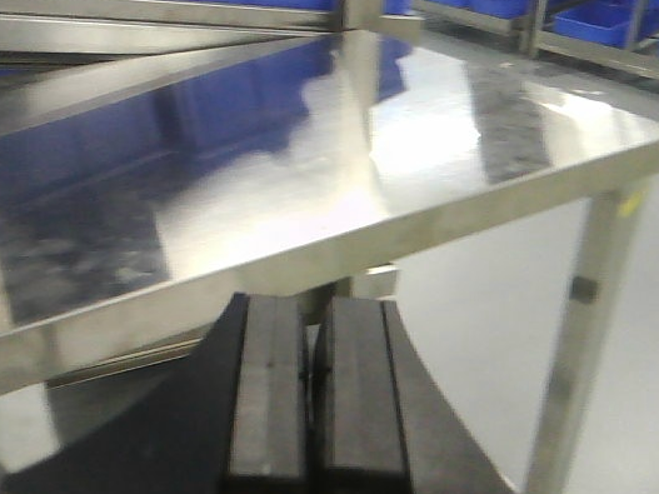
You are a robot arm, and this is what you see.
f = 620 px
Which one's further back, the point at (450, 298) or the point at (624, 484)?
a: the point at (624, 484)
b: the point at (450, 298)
b
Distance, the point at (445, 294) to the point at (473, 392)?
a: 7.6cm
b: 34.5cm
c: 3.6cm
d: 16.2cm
b
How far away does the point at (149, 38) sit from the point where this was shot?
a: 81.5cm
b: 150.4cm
a
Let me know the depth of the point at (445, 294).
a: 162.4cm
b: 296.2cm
a
